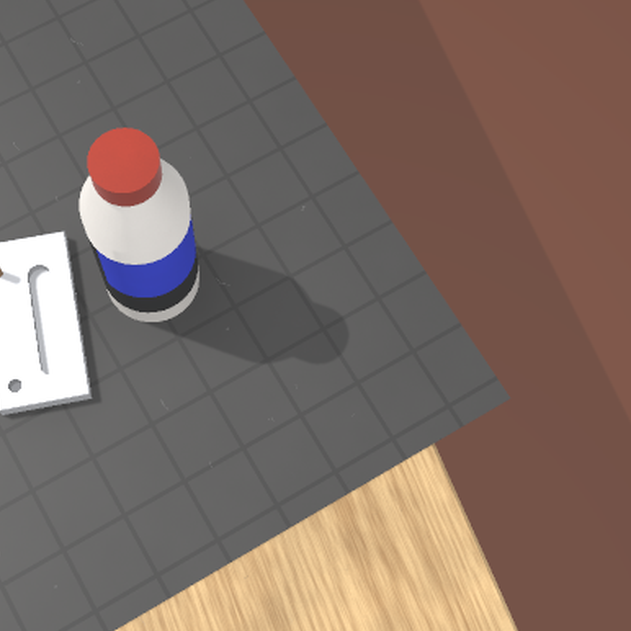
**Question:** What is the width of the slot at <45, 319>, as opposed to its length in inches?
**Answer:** 0.5in

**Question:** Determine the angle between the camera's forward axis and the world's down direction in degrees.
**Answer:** 20°

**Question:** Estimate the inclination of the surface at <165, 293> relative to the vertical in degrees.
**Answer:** 0°

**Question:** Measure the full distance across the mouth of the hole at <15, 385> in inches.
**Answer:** 0.3in

